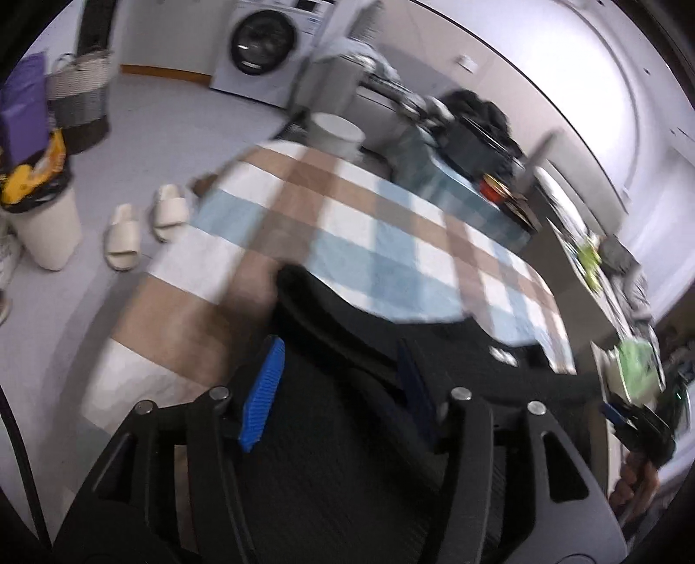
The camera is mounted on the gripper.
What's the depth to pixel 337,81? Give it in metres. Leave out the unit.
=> 1.34
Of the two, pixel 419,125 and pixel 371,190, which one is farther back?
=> pixel 419,125
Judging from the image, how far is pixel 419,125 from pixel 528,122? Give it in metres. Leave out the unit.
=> 1.78
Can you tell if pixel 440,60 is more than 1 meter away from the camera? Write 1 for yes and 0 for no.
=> 1
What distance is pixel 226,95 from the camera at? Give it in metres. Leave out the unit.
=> 1.70
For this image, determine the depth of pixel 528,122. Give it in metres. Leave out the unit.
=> 1.96
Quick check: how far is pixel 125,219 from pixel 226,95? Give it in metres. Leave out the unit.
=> 1.62
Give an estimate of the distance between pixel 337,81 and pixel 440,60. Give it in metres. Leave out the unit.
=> 1.28
